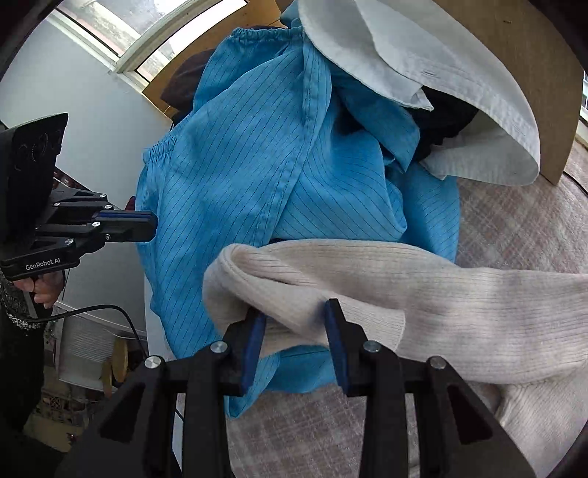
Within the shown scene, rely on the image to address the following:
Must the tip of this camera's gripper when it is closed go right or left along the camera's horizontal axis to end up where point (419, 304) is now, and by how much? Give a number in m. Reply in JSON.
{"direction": "right", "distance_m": 0.074}

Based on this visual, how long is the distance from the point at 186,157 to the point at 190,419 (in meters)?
0.138

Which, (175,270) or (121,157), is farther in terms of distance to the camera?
(121,157)

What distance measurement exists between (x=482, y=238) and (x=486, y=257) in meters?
0.017

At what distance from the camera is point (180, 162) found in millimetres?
124

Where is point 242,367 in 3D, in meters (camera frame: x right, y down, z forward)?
(-0.018, 0.042, 0.067)

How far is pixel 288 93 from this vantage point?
0.377ft

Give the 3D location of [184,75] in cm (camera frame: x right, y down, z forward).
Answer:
(-12.6, -19.3, 17.9)

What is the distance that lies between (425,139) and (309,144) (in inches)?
4.14

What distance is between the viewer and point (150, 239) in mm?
123

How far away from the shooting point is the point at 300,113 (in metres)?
0.118

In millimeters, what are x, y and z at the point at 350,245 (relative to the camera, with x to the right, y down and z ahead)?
(29, 0, 114)

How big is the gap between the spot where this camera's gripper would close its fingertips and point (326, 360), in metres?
0.044

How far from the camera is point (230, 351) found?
0.073 m

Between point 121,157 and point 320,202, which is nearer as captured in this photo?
point 320,202

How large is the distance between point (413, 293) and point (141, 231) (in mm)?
170

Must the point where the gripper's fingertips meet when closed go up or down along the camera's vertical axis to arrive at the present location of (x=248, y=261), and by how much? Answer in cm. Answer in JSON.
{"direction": "up", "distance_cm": 2.9}

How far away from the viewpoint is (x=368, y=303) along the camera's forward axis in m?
0.119

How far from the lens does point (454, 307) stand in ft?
0.372

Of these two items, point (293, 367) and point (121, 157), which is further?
point (121, 157)

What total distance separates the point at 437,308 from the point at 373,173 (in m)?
0.090

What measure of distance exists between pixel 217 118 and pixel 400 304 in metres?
0.156

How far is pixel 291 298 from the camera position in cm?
10.3

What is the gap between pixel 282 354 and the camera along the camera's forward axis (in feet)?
0.424

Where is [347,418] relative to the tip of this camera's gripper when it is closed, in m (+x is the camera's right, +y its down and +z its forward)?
(0.038, 0.095, 0.001)
